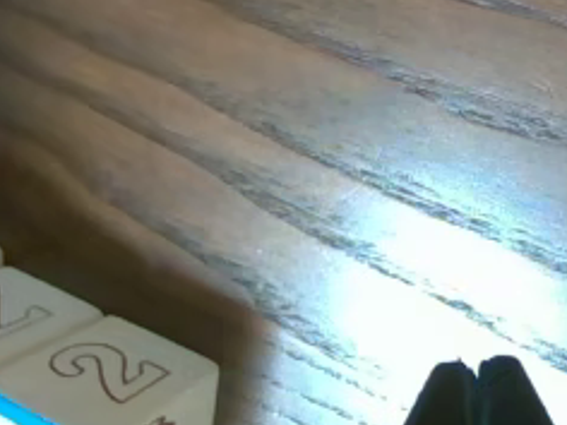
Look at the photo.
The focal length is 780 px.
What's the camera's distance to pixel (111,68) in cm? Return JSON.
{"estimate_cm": 15.8}
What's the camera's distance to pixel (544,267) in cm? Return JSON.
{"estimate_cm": 11.7}
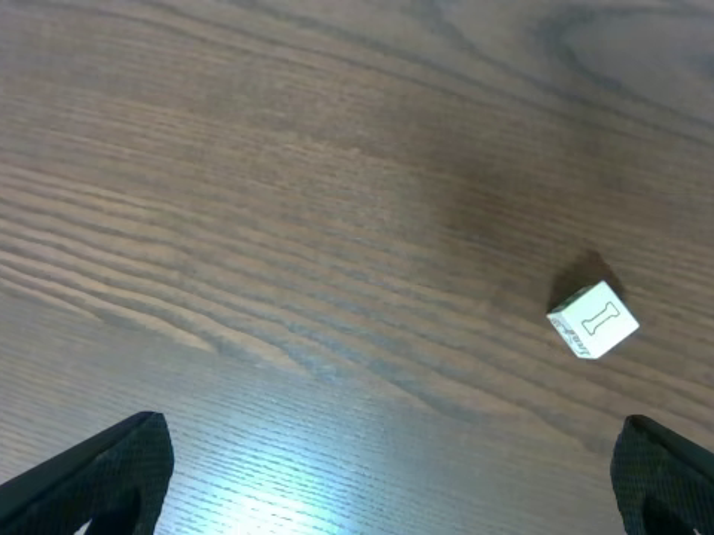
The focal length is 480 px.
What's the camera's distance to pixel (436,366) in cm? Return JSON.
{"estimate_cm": 27.9}
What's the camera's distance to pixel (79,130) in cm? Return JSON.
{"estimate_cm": 32.7}
